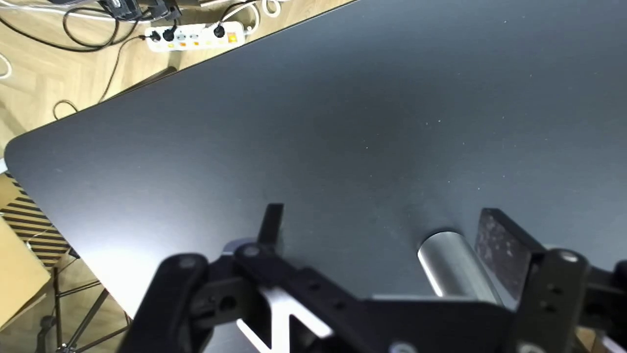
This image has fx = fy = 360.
depth at the floor located at x=38, y=88 = 124.1 cm
pixel x=243, y=214 ↔ the floor located at x=38, y=88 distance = 108.3 cm
pixel x=344, y=241-pixel x=184, y=313 closer to camera = pixel x=184, y=313
Distance (pixel x=54, y=78, pixel x=344, y=241) = 118.5 cm
